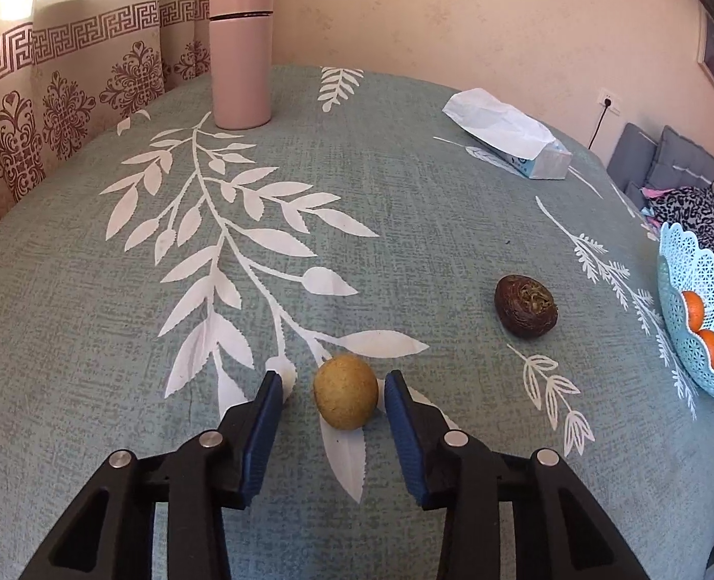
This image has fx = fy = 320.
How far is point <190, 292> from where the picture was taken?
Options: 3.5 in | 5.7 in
5.7 in
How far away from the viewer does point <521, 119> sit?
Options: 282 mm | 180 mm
282 mm
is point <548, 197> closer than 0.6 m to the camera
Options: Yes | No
Yes
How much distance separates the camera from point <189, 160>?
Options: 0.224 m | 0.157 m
0.224 m
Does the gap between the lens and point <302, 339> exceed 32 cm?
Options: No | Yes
No
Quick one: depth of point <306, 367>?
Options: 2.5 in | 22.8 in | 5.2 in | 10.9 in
5.2 in
